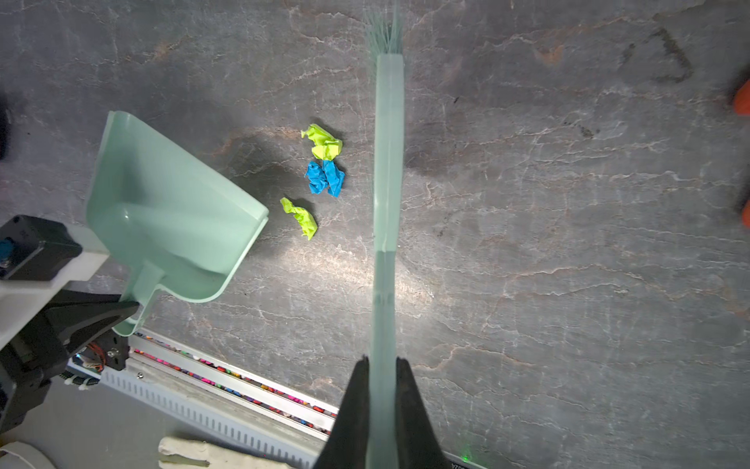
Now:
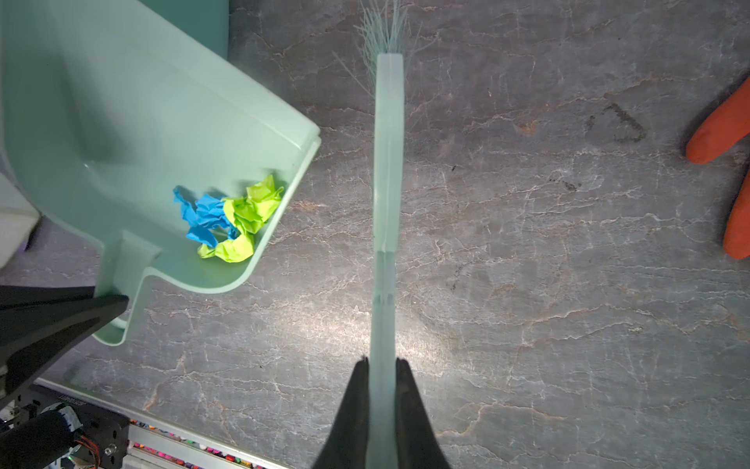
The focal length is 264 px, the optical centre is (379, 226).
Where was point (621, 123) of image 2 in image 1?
[665, 57]
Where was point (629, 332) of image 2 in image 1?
[614, 293]
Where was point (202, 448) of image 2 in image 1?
[195, 358]
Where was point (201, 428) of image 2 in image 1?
[193, 342]
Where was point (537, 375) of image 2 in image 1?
[513, 325]
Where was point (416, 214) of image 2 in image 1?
[408, 152]
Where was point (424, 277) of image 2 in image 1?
[410, 221]
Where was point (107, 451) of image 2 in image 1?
[109, 354]
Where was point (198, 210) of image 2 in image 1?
moved
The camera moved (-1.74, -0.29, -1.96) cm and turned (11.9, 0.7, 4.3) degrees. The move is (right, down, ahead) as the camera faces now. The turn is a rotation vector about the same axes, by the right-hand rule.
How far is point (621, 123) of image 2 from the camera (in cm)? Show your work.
Match in image 1: (665, 57)
Lens distortion: small, but non-square pixels can throw off triangulation
Depth ≈ 24.1 cm
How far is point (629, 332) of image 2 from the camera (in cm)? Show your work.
Match in image 1: (614, 293)
Lens distortion: small
Corrected for the turn = (614, 293) rotated by (-11.9, -0.7, -4.3) degrees = (631, 335)
Parallax in y = 335 - 332 = 3 px, too small to triangulate
Depth ≈ 24.6 cm
